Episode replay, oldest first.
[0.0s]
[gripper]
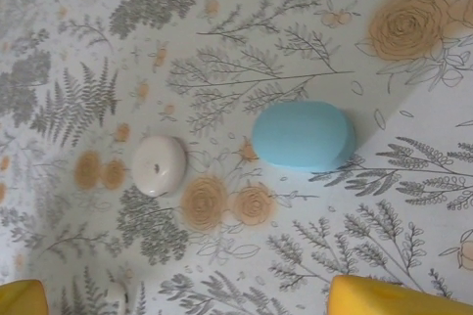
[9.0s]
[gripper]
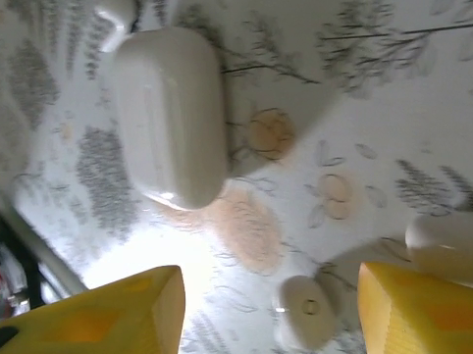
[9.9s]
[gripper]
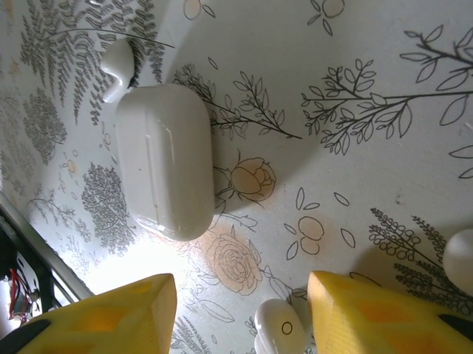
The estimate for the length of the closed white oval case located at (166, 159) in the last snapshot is 56 mm.
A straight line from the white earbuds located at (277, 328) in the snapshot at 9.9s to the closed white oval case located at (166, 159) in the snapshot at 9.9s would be 68 mm long.
